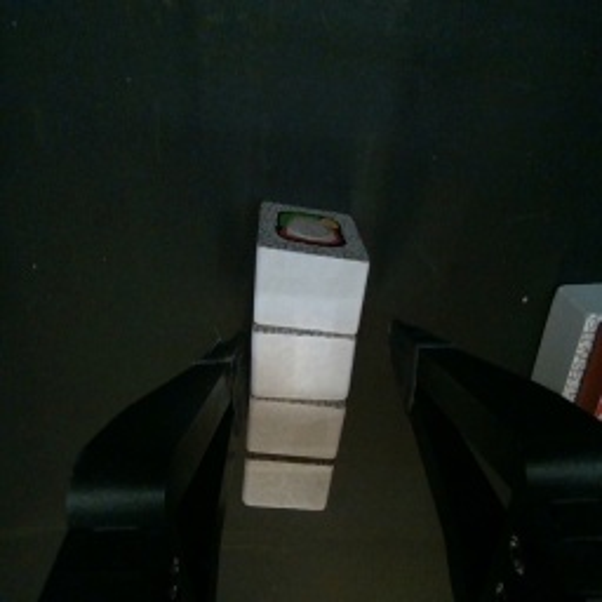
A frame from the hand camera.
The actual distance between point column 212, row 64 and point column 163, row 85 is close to 19 millimetres.
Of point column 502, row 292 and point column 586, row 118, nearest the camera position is point column 586, row 118.
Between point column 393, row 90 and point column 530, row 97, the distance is 52 millimetres.
